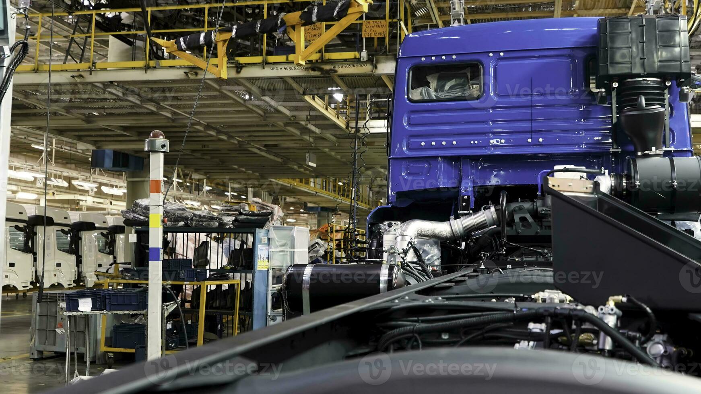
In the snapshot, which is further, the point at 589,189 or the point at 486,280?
the point at 486,280

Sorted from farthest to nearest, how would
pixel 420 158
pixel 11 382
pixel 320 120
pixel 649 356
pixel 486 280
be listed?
pixel 320 120, pixel 11 382, pixel 420 158, pixel 486 280, pixel 649 356

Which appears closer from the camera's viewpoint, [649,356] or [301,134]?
[649,356]

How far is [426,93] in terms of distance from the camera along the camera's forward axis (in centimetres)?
516

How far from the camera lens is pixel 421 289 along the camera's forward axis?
249 cm

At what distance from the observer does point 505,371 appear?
0.96 metres

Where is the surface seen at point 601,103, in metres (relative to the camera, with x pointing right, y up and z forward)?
(2.08, 0.78, 4.70)

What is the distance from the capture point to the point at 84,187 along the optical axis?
19734 millimetres

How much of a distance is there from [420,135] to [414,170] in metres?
0.32

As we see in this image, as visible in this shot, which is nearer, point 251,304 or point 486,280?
point 486,280

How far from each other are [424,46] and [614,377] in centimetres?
457

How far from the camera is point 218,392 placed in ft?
3.61

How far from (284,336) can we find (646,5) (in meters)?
8.16

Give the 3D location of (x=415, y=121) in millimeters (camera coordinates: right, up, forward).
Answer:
(585, 682, 5086)

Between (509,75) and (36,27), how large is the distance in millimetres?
12635

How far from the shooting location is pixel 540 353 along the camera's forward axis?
1.00m

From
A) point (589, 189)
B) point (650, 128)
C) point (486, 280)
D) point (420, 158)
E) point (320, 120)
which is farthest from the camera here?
point (320, 120)

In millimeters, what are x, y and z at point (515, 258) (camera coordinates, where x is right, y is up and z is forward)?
(1238, -460, 4238)

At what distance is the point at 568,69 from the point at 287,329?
430cm

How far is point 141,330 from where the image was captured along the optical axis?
24.2ft

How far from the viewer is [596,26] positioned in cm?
486

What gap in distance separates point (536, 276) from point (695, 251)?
2.16 feet

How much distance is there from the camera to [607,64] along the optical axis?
14.6ft
